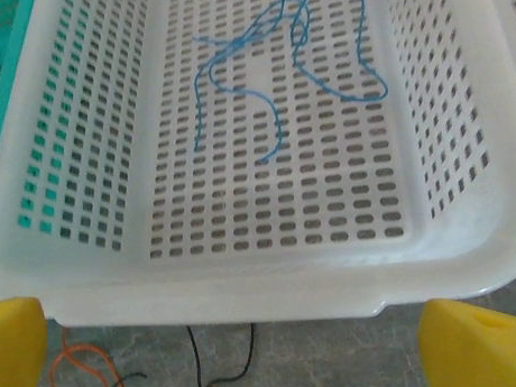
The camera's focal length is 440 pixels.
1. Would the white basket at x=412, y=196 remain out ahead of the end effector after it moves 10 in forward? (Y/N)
N
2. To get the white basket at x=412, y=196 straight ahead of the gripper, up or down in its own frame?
down
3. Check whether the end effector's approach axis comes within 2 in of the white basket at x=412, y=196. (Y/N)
N
